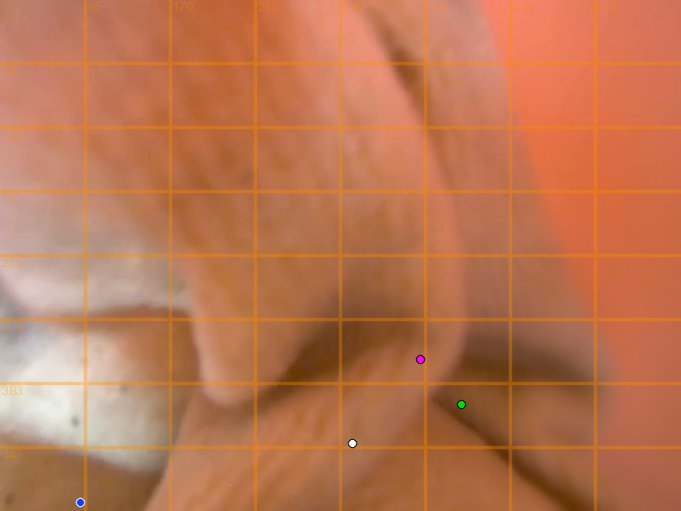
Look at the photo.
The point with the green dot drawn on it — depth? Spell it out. eighty-one millimetres
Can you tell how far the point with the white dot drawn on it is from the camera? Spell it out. seventy-one millimetres
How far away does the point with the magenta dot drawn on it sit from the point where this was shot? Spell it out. seventy-six millimetres
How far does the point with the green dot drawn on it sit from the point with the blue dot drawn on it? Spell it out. eighty-three millimetres
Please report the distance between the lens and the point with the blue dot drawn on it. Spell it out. sixty-seven millimetres
